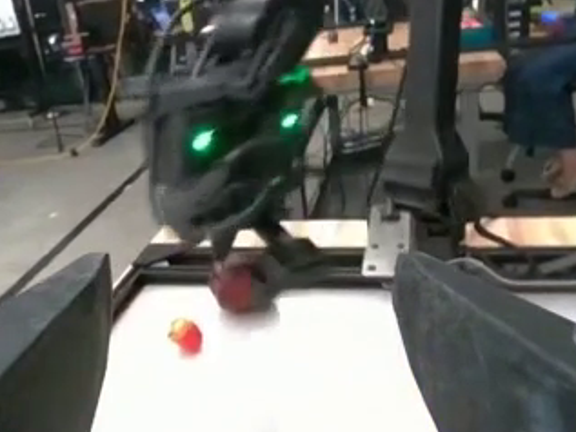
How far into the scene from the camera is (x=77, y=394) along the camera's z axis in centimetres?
8.4

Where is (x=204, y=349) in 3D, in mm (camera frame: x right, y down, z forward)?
(-91, 142, 629)

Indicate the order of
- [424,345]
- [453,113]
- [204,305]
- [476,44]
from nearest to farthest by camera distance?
1. [424,345]
2. [453,113]
3. [204,305]
4. [476,44]

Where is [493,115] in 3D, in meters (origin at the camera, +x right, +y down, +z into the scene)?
(1.083, -0.547, 3.326)

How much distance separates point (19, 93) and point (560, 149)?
13.818ft

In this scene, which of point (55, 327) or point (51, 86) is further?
point (51, 86)

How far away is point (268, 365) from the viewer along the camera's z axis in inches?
23.47

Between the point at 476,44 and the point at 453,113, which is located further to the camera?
the point at 476,44

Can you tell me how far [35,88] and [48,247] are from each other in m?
2.473

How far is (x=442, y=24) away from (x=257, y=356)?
14.86 inches

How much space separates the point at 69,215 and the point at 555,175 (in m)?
2.531

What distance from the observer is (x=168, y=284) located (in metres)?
0.760

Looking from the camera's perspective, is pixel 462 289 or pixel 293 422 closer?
pixel 462 289

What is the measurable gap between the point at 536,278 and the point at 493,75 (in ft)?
4.390

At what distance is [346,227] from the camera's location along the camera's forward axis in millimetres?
855

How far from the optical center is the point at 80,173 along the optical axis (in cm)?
404.3

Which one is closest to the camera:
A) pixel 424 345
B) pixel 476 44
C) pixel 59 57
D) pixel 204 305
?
pixel 424 345

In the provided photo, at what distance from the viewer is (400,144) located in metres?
0.650

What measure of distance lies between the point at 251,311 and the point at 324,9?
36.0 centimetres

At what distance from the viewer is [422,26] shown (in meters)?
0.598

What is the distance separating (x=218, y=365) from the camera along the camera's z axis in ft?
1.974

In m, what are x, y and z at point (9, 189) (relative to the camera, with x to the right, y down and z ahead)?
(-1.947, -0.178, 3.880)

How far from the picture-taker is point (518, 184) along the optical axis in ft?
9.681
